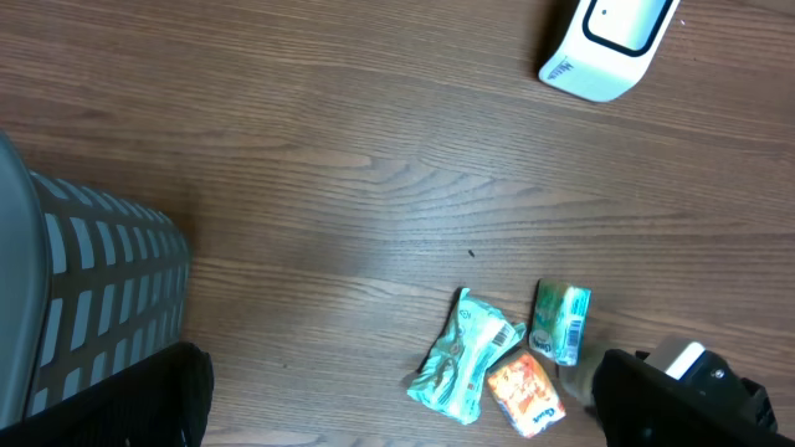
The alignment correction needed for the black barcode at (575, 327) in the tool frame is 0.169 metres to the right and 0.186 metres down.
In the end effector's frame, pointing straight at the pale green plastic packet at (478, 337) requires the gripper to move down.
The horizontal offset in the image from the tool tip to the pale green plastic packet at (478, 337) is 0.078 metres to the right.
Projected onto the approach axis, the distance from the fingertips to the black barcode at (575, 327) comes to 0.233 metres.
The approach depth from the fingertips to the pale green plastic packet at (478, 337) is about 0.236 metres.
